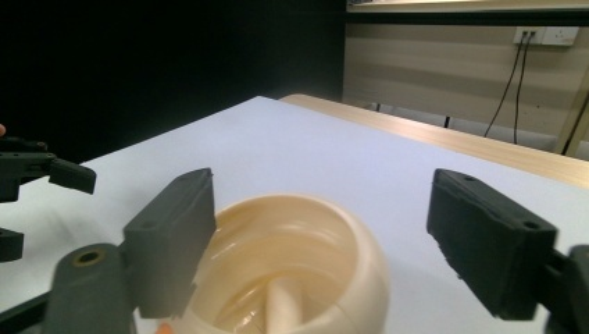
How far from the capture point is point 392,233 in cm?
26.5

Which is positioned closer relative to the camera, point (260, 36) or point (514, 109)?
point (260, 36)

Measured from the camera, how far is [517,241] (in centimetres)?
6.1

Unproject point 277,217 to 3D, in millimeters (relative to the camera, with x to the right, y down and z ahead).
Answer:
(-10, 29, 173)

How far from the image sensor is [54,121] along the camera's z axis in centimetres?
63.3

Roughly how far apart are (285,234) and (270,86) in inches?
36.64

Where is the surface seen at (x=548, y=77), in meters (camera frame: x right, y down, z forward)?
(0.933, -0.328, 1.101)

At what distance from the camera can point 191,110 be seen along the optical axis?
0.85 meters

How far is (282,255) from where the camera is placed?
7.16 inches

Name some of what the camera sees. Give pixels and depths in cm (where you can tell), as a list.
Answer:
- cup (313, 256): 17.6 cm
- pale stick (281, 306)

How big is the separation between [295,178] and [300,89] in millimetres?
884

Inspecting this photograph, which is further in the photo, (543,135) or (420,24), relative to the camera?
(543,135)

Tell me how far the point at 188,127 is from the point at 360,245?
1.523ft

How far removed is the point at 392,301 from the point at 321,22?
1144 mm

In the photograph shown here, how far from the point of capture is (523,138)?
1266 millimetres

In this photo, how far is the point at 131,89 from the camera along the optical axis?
724 millimetres

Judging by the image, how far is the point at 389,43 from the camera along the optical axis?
1.44 meters

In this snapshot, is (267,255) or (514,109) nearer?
(267,255)
